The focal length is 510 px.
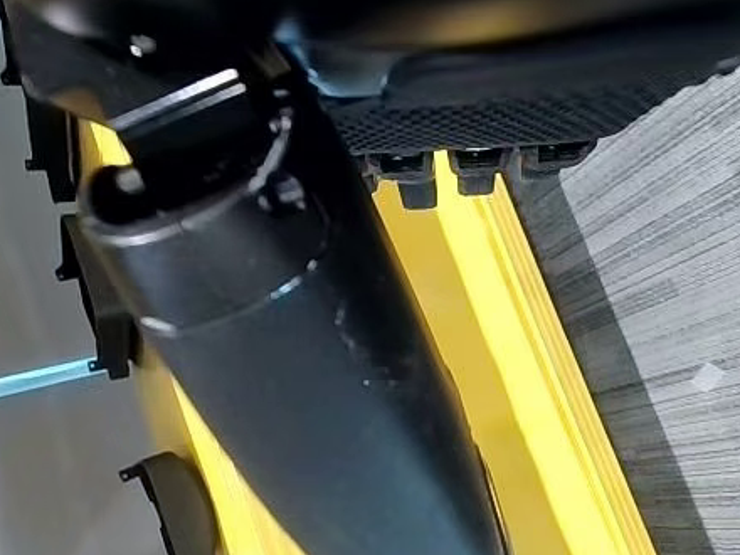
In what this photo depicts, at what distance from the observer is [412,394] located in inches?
2.59

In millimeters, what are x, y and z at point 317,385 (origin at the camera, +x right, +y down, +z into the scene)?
(-6, 13, 61)

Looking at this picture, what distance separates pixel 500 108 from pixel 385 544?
6.4 centimetres

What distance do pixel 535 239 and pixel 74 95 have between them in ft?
2.957

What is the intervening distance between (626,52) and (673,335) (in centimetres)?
77.2

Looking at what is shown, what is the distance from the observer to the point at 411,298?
6.8 centimetres

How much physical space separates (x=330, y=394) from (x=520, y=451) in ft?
2.262

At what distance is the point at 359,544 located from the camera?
2.91 inches

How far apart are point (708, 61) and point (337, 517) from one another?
7.2cm

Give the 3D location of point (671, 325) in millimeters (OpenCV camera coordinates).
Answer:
(438, 67, 695)

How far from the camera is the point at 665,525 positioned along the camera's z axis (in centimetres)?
72.9

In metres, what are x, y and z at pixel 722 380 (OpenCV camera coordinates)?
(0.482, 0.139, 0.641)

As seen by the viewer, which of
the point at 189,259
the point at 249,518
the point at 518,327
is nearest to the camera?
the point at 189,259

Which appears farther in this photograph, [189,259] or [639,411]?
[639,411]

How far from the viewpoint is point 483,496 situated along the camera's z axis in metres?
0.080

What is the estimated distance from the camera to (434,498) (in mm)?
72

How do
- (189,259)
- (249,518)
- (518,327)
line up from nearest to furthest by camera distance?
1. (189,259)
2. (249,518)
3. (518,327)

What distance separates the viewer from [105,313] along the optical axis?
0.570 meters

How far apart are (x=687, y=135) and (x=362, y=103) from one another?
0.745 metres

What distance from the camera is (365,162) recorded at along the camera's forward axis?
0.360 feet

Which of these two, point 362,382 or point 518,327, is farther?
point 518,327

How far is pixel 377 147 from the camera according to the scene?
78mm

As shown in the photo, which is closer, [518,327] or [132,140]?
[132,140]
